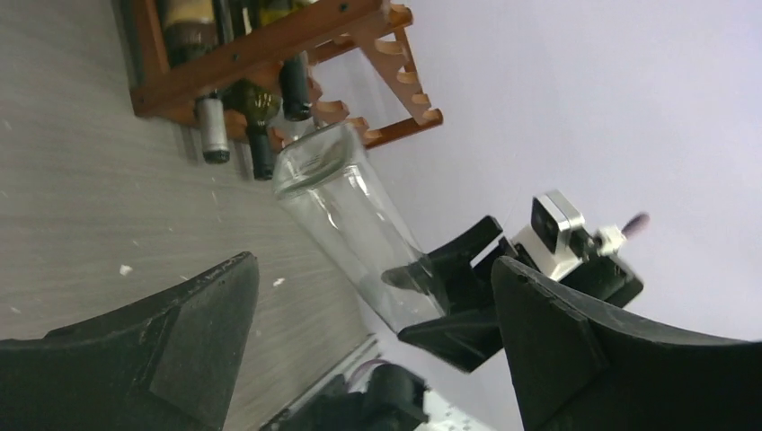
Q1. From the wrist camera view, is the rack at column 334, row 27 on the gripper's left side?
[A] No
[B] Yes
A1. B

Q2. My fingers vs the bottle at column 194, row 31: how far apart, left to right?
[A] left: 19.6cm
[B] right: 19.6cm
A2. A

Q3. Given the gripper's current pointing direction, how far ahead of the fingertips is the rack?
[A] 25.4cm
[B] 13.9cm
[C] 46.4cm
A3. A

Q4. In gripper-forward terms, how far away is the bottle at column 194, row 31 from the tips?
[A] 33.3cm
[B] 8.7cm
[C] 17.0cm
[D] 4.4cm
A4. A

